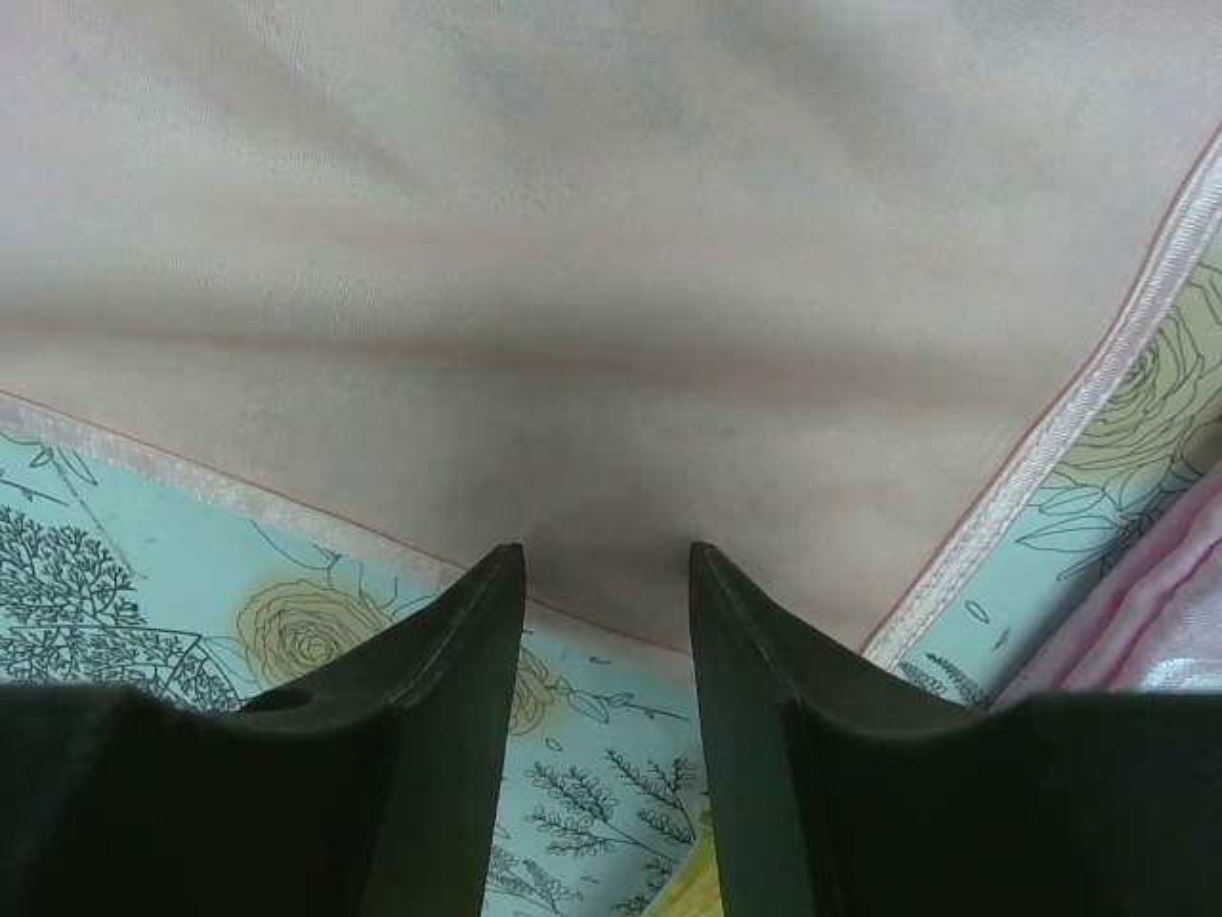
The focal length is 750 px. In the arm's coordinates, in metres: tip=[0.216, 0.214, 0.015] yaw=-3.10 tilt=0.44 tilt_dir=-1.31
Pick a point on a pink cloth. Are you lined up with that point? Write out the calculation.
Pink cloth: pixel (1148, 629)
Spot straight below the gripper: (606, 553)
Offset right in the picture ≈ 0.098 m
Offset up in the picture ≈ -0.001 m
Picture right, in the arm's axes = (cos(yaw), sin(yaw)) = (cos(-3.10), sin(-3.10)) = (-0.999, -0.042)
Picture up, in the arm's axes = (-sin(yaw), cos(yaw)) = (0.042, -0.999)
Move = offset right × picture right + offset up × picture up = 0.098 × (-0.999, -0.042) + (-0.001) × (0.042, -0.999) = (-0.098, -0.003) m
Target = tip + move = (0.216, 0.214) + (-0.098, -0.003) = (0.118, 0.211) m
Length of the move = √((-0.098)² + (-0.003)²) = 0.098 m
Lined up (within 0.02 m)? 0.098 ≥ 0.02, so no
